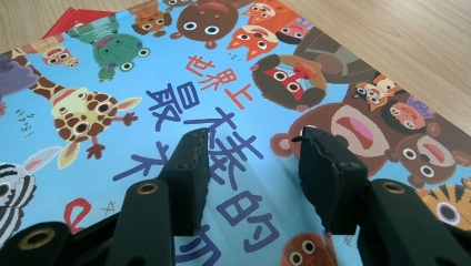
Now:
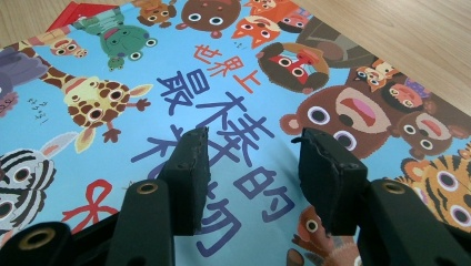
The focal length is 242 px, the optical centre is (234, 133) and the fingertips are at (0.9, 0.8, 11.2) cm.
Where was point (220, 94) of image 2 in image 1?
[210, 110]
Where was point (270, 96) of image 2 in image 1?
[262, 113]
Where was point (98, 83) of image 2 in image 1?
[87, 95]
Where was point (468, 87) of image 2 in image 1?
out of view
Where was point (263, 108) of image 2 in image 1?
[254, 125]
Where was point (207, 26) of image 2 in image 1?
[202, 35]
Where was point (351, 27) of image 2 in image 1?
[355, 37]
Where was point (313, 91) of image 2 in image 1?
[308, 108]
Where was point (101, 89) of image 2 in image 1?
[89, 101]
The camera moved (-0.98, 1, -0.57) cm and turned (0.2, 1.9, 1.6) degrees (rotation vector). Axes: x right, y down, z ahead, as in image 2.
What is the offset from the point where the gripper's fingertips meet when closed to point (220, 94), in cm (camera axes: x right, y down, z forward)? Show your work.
Match in image 1: (210, 110)
Lens distortion: small
Corrected for the turn = (210, 110) rotated by (-0.2, -1.9, -1.6) degrees = (201, 112)
Shift in x = 201 − 220 = -19 px
Pixels from centre = 201 − 234 = -33 px
Depth = (focal length × move right − pixels from centre × move ahead) ÷ shift = (242 × (-0.98) − (-33) × (-0.57)) ÷ (-19) = (-237.16 − 18.81) ÷ (-19) = -255.97 ÷ (-19) = 13.5 cm
Right of the camera = (x − centre x) × depth ÷ focal length = (220 − 234) × 13.5 ÷ 242 = -0.8 cm
Down from the camera = (y − centre y) × depth ÷ focal length = (94 − 133) × 13.5 ÷ 242 = -2.2 cm
Offset = (right, down, depth) − fingertips = (-0.8, -2.2, 13.5) − (0.9, 0.8, 11.2) = (-1.7, -3.0, 2.3) cm
Between the fingers? no
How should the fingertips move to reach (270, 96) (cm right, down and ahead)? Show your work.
Match in image 1: (262, 113)
Lens distortion: small
Corrected for the turn = (262, 113) rotated by (-0.2, -1.9, -1.6) degrees = (253, 113)
Shift in x = 253 − 270 = -17 px
Pixels from centre = 253 − 234 = 19 px
Depth = (focal length × move right − pixels from centre × move ahead) ÷ shift = (242 × (-0.98) − 19 × (-0.57)) ÷ (-17) = (-237.16 − (-10.83)) ÷ (-17) = -226.33 ÷ (-17) = 13.3 cm
Right of the camera = (x − centre x) × depth ÷ focal length = (270 − 234) × 13.3 ÷ 242 = 2.0 cm
Down from the camera = (y − centre y) × depth ÷ focal length = (96 − 133) × 13.3 ÷ 242 = -2.0 cm
Offset = (right, down, depth) − fingertips = (2.0, -2.0, 13.3) − (0.9, 0.8, 11.2) = (1.1, -2.8, 2.1) cm
Between the fingers? no
